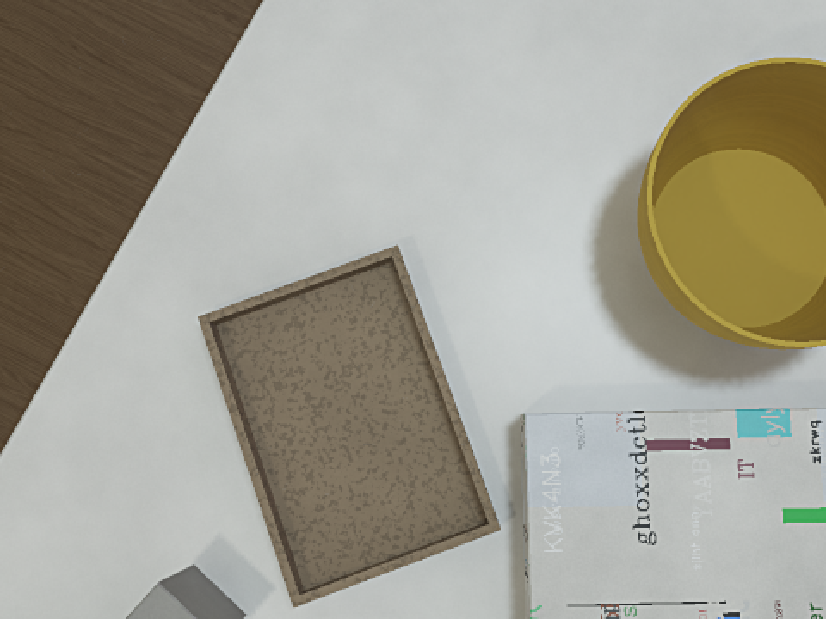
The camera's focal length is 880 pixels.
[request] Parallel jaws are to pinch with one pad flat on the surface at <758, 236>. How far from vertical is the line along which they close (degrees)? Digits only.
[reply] 0
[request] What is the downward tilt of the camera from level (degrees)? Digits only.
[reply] 82
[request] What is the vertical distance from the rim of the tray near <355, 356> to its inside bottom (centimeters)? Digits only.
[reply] 1
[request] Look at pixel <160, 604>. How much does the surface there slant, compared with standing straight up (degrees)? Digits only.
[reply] 89
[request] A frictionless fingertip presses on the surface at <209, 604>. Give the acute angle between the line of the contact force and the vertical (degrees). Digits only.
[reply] 90
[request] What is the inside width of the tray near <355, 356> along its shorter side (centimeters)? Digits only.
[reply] 9
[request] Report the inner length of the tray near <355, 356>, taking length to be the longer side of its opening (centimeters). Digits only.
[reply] 13
